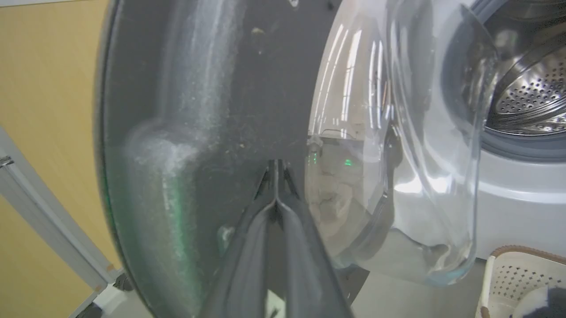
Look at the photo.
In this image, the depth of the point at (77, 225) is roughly 44.6 cm.
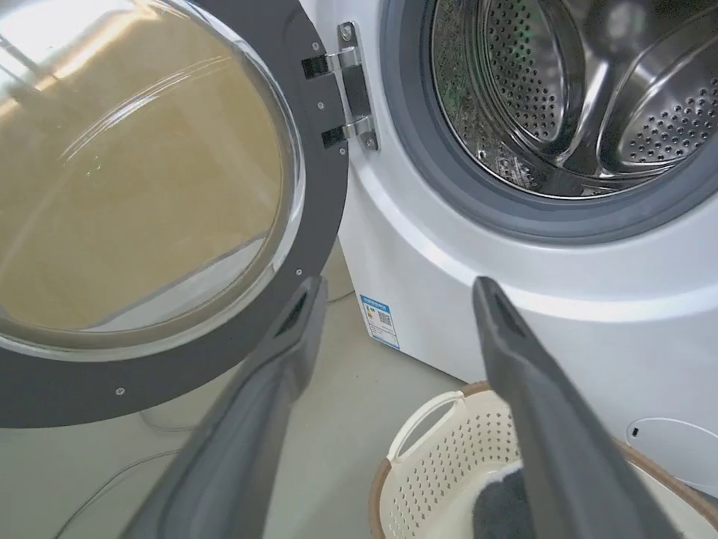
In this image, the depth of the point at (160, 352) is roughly 38.9 cm.
